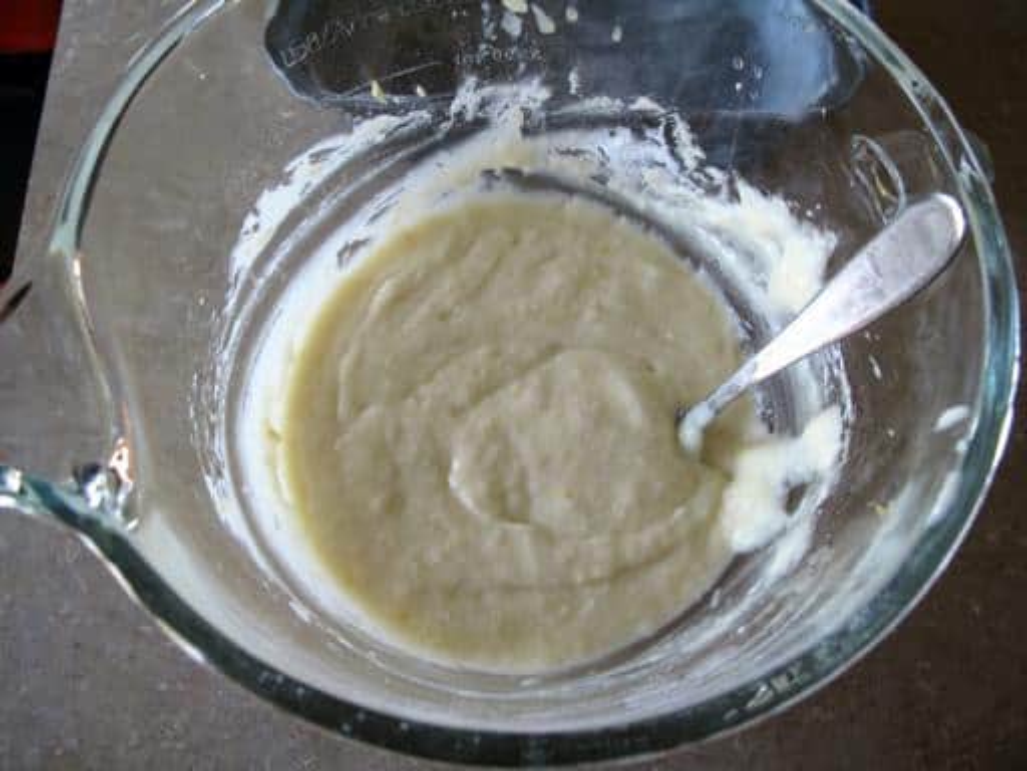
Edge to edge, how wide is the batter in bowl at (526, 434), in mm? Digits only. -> 135
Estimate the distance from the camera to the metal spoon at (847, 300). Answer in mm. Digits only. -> 400
